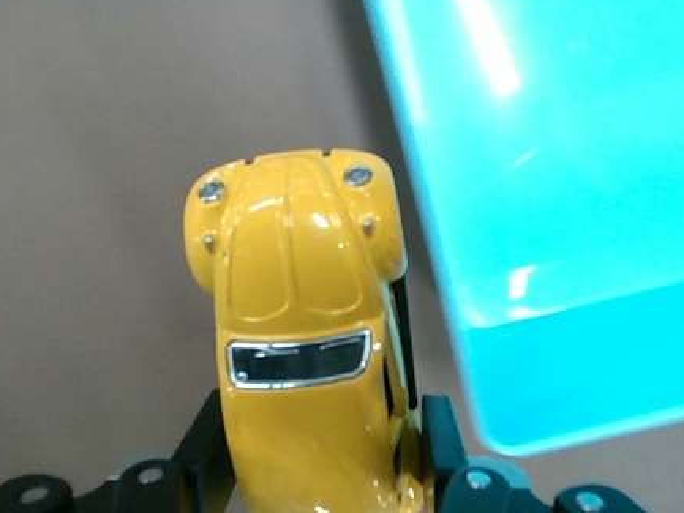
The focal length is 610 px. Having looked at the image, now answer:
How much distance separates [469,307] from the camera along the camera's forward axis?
12.76 inches

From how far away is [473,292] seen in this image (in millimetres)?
322

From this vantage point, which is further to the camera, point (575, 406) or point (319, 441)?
point (575, 406)

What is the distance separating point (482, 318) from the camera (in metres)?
0.33

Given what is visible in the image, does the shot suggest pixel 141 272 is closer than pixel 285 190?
No

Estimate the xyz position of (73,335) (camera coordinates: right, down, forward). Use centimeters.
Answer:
(-14.7, 4.3, 34.5)

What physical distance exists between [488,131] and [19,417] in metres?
0.30

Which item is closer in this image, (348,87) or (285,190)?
(285,190)

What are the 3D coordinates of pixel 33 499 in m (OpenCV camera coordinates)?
(-0.054, 0.043, 0.113)

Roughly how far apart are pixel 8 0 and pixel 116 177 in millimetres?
99

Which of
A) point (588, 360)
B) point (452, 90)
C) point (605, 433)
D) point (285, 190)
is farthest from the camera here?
point (452, 90)

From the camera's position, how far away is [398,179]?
0.31m

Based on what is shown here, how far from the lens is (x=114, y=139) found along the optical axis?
31.5 cm

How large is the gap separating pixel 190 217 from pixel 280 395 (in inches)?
1.65

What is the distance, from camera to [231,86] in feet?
0.99

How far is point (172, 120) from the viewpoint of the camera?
310mm

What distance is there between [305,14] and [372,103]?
2.10 inches

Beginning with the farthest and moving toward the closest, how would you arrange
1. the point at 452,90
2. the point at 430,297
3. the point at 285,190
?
the point at 430,297
the point at 452,90
the point at 285,190

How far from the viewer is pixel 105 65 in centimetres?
30.5

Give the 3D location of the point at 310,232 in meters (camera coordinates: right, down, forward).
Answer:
(-0.006, -0.005, 0.122)

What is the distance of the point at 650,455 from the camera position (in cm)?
34.8

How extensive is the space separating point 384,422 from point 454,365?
21.3 centimetres

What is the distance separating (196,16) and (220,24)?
1.2 cm
